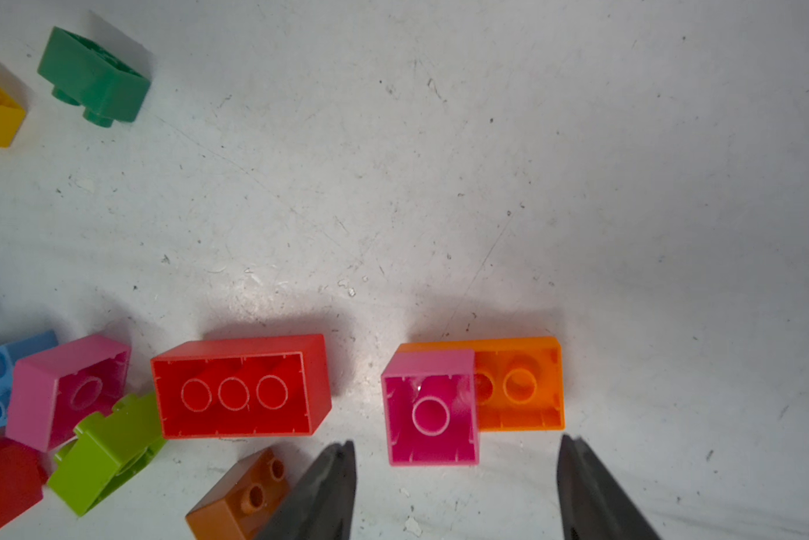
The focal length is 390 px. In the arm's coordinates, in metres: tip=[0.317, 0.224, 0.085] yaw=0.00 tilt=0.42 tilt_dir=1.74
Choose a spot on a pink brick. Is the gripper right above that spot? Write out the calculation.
Pink brick: pixel (427, 379)
Spot straight below the gripper: (464, 395)
Gap right in the picture ~ -0.013 m
Gap up in the picture ~ 0.002 m
Picture right, in the arm's axes = (cos(yaw), sin(yaw)) = (cos(0.00), sin(0.00)) = (1.000, 0.000)
Picture up, in the arm's axes = (-sin(yaw), cos(yaw)) = (0.000, 1.000)
Move = gap right * picture right + gap up * picture up = -0.013 * (1.000, 0.000) + 0.002 * (0.000, 1.000) = (-0.013, 0.002) m
Target = tip + move = (0.317, 0.224) + (-0.013, 0.002) = (0.304, 0.226) m
Distance to move = sqrt((-0.013)**2 + 0.002**2) = 0.013 m
Lined up (within 0.02 m)? 0.013 < 0.02, so yes
